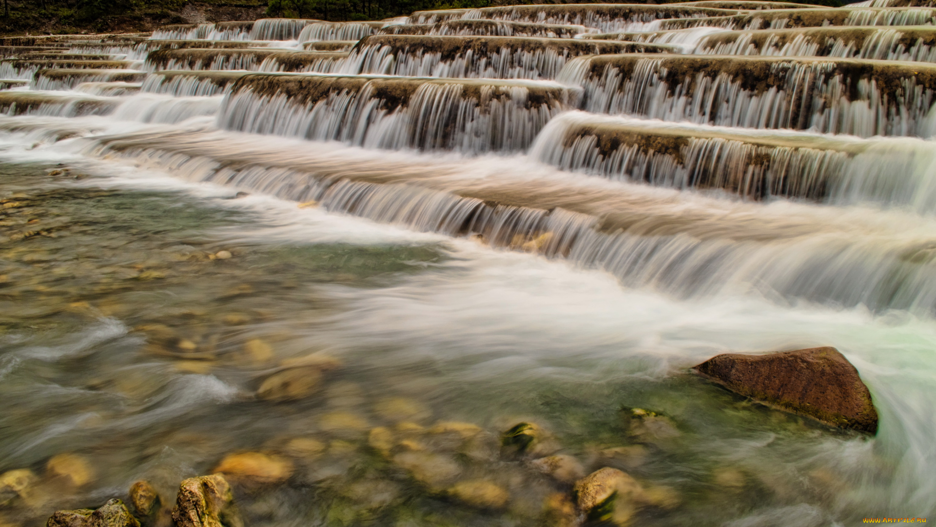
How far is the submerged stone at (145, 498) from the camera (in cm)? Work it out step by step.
Opposite edges: (136, 481), (150, 514)
True size ≈ 12.4 cm
Apparent size = √((150 − 136)² + (514 − 481)²) = 36 px
Focal length ≈ 630 px
Depth = focal length × true size ÷ apparent size = 630 × 12.4 ÷ 36 = 217.0 cm
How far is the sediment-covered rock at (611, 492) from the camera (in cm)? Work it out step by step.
Opposite edges: (573, 490), (642, 490)
True size ≈ 24.6 cm
Apparent size = 642 − 573 = 69 px
Depth = focal length × true size ÷ apparent size = 630 × 24.6 ÷ 69 = 224.6 cm
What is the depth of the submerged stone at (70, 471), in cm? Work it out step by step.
Opposite edges: (50, 458), (92, 478)
True size ≈ 17.7 cm
Apparent size = √((92 − 50)² + (478 − 458)²) = 47 px
Depth = focal length × true size ÷ apparent size = 630 × 17.7 ÷ 47 = 237.3 cm
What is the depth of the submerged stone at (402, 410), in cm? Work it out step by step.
Opposite edges: (374, 409), (430, 410)
True size ≈ 25.3 cm
Apparent size = √((430 − 374)² + (410 − 409)²) = 56 px
Depth = focal length × true size ÷ apparent size = 630 × 25.3 ÷ 56 = 284.6 cm
